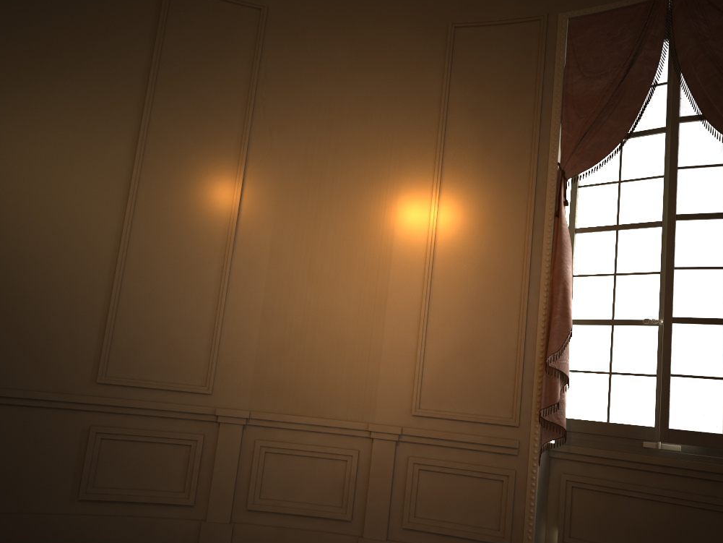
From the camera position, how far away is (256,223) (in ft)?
14.7

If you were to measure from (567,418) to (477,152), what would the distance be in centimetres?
188

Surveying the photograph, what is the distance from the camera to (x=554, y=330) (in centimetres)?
377

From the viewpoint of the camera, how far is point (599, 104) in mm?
4037

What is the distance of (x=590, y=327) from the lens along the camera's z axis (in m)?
4.05

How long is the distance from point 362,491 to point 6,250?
8.70 ft

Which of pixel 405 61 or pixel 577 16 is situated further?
pixel 405 61

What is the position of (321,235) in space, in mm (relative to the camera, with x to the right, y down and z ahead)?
(-280, -250, 4500)

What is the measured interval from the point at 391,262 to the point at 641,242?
5.32 ft

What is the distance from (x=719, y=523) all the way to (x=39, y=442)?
395cm

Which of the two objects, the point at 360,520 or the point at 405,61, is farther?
the point at 405,61

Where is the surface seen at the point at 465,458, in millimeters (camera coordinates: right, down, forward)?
(660, 1184, 3995)

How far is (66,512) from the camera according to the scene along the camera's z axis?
3.93 meters

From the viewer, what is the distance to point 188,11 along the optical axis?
4.65 metres

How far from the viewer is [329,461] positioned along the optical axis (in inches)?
165

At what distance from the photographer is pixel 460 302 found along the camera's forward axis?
423cm

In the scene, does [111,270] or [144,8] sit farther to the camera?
[144,8]

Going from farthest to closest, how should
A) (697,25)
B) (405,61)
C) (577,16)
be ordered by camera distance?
(405,61) → (577,16) → (697,25)

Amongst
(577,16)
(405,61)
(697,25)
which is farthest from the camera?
(405,61)

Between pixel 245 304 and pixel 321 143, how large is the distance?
126cm

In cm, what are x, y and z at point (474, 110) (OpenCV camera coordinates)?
(79, -112, 450)

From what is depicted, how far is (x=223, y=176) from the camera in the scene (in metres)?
4.52

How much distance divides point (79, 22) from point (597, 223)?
3.64 m
